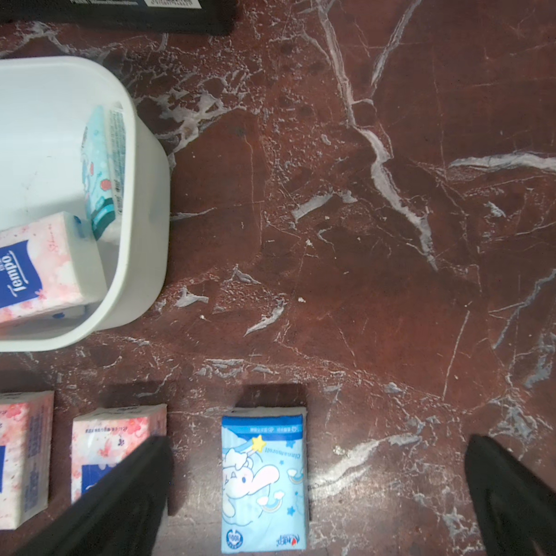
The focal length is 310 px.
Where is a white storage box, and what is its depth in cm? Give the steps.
Location: (139, 192)
Opposite edges: (25, 59), (25, 351)
Apparent size = 351 - 59 = 292 px
Physical size ≈ 16.4 cm
Distance = focal length · physical size / apparent size = 310 · 16.4 / 292 = 17.4 cm
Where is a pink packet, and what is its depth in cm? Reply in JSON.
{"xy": [19, 274], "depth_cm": 18.4}
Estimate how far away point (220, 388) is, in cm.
22.8
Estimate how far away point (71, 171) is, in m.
0.249
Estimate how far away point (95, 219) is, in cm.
20.3
